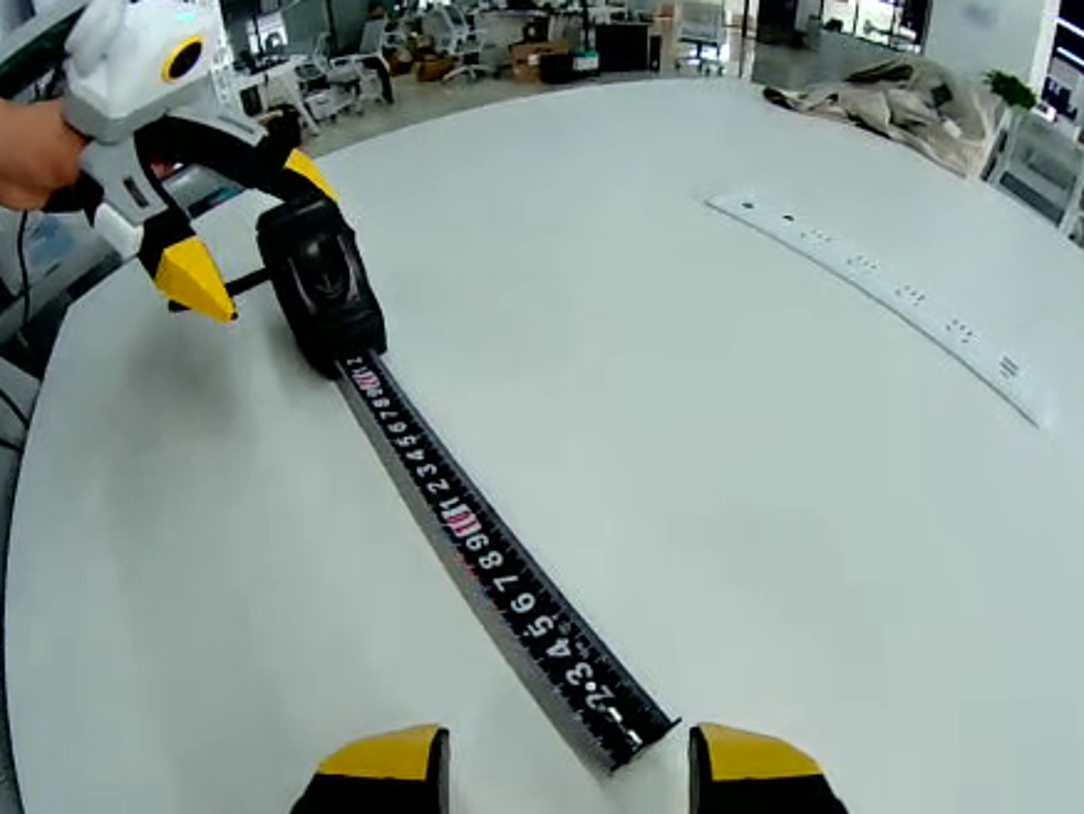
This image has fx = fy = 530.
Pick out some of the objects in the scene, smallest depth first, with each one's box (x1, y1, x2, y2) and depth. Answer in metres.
- white power strip: [707, 191, 1052, 427]; 0.260 m
- white office chair: [327, 20, 394, 112]; 3.260 m
- cardboard box: [509, 40, 571, 82]; 3.470 m

